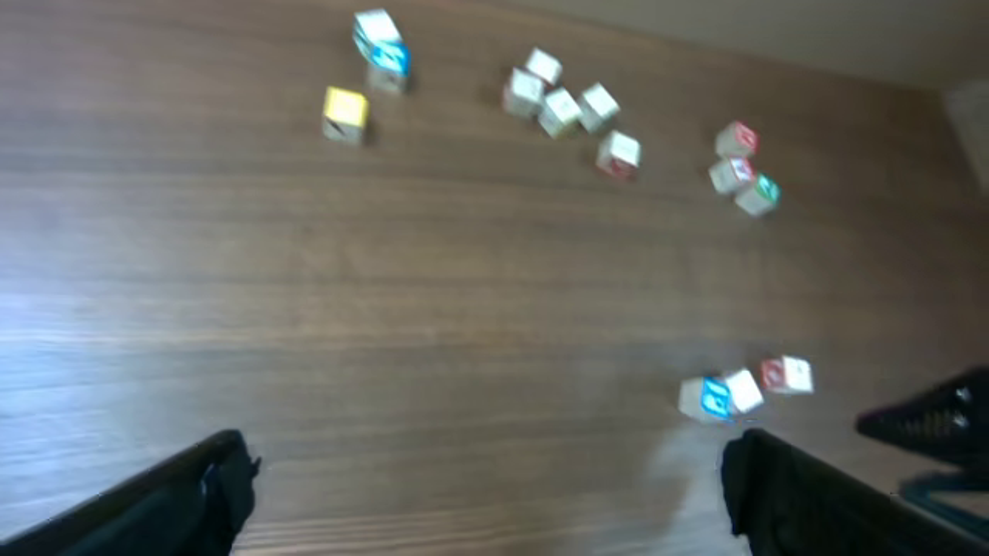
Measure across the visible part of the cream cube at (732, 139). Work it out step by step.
Physical size ≈ 4.5 cm
Edge pixels: (716, 139), (757, 139)
Size in the image = 757 - 716 = 41 px
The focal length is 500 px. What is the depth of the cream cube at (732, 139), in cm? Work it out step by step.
Distance = focal length · physical size / size in the image = 500 · 4.5 / 41 = 54.9 cm
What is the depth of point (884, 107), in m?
0.75
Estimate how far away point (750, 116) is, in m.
0.64
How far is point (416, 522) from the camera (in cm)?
36.5
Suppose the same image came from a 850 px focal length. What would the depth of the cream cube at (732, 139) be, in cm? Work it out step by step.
Distance = focal length · physical size / size in the image = 850 · 4.5 / 41 = 93.3 cm
